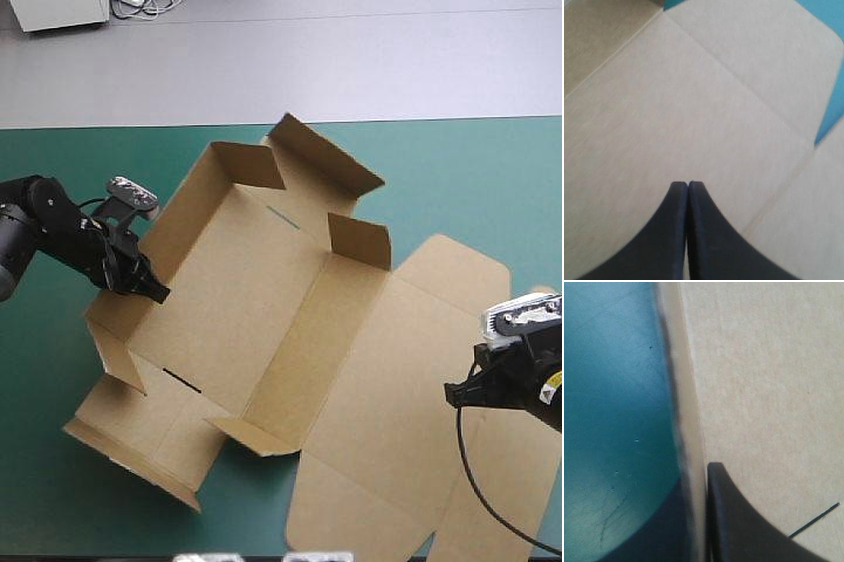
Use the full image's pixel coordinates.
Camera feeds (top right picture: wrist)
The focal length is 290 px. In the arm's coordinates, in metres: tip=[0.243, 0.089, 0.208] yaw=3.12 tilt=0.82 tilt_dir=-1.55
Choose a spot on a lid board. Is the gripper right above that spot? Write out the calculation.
Lid board: pixel (644, 116)
Spot straight below the gripper: (690, 233)
Gap right in the image ≈ -0.045 m
Gap up in the image ≈ 0.106 m
Image right, in the arm's axes = (cos(yaw), sin(yaw)) = (cos(3.12), sin(3.12)) = (-1.000, 0.022)
Image up, in the arm's axes = (-sin(yaw), cos(yaw)) = (-0.022, -1.000)
Move = gap right × image right + gap up × image up = -0.045 × (-1.000, 0.022) + 0.106 × (-0.022, -1.000) = (0.043, -0.107) m
Target = tip + move = (0.243, 0.089) + (0.043, -0.107) = (0.286, -0.018) m
Length of the move = √(0.043² + (-0.107)²) = 0.115 m
Lined up (within 0.02 m)? 0.115 ≥ 0.02, so no
